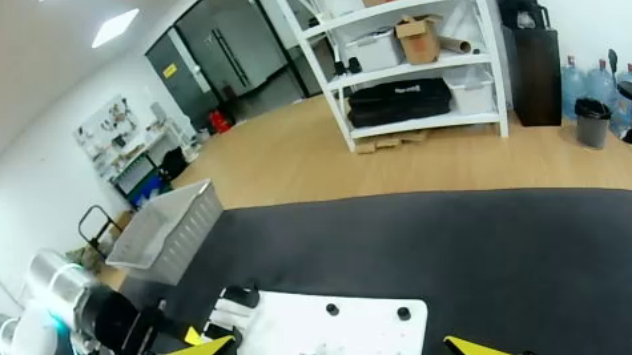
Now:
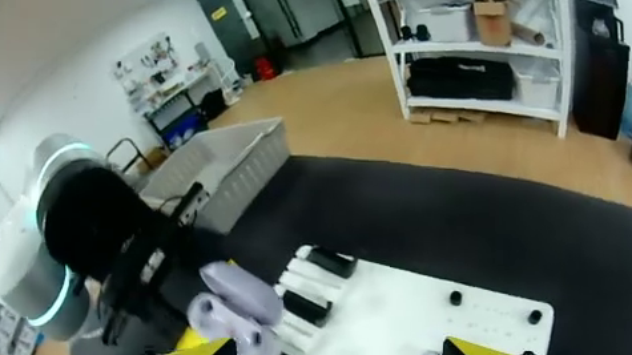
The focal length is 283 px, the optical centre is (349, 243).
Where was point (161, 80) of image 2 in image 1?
[122, 143]
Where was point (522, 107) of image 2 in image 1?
[460, 116]
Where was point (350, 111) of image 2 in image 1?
[300, 152]
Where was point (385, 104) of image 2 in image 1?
[332, 140]
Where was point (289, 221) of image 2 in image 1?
[219, 267]
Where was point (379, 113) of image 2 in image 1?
[328, 150]
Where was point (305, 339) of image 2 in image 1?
out of view
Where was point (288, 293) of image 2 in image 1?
[211, 326]
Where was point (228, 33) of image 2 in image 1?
[180, 90]
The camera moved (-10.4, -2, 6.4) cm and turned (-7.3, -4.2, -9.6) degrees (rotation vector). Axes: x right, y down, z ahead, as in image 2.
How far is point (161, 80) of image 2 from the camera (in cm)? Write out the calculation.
Same point in image 1: (122, 143)
Lens distortion: too large to triangulate
Depth by eye ≈ 290.7 cm
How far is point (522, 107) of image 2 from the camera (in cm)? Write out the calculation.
Same point in image 1: (460, 116)
Lens distortion: too large to triangulate
Depth by eye ≈ 141.6 cm
